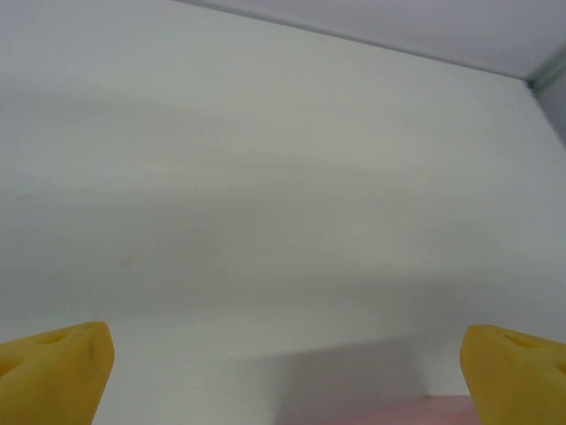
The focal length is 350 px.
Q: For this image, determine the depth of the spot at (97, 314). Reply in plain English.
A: The spot at (97, 314) sits 26.7 cm from the camera.
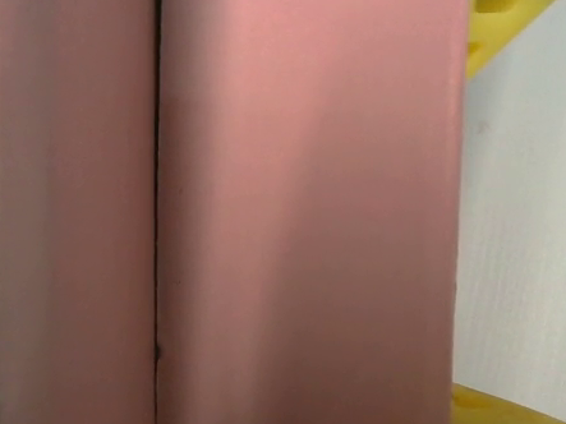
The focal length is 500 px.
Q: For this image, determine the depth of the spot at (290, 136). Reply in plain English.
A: The spot at (290, 136) sits 6.2 cm from the camera.
